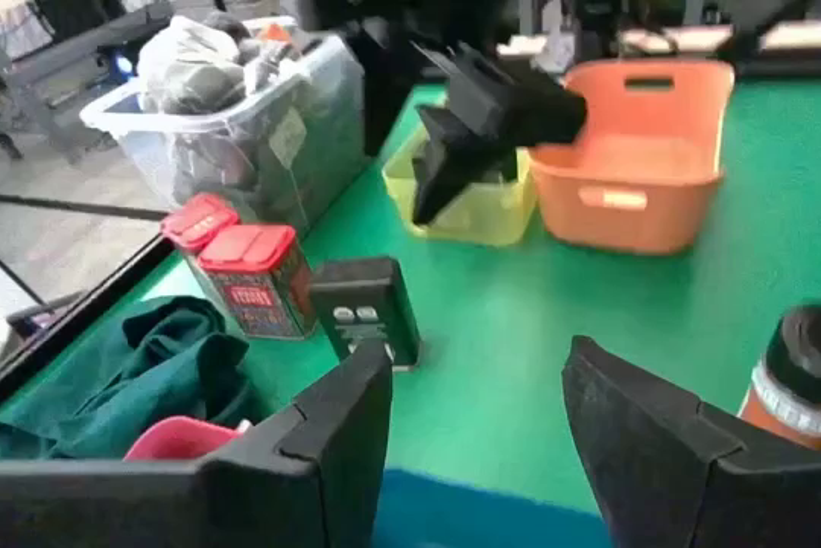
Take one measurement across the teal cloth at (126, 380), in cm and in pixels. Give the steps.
Real size ≈ 18.2 cm
Edges: (2, 414), (245, 349)
Size in pixels = √((245 - 2)² + (414 - 349)²) = 252 px
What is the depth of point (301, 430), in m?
0.07
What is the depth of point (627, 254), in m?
0.41
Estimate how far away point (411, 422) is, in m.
0.33
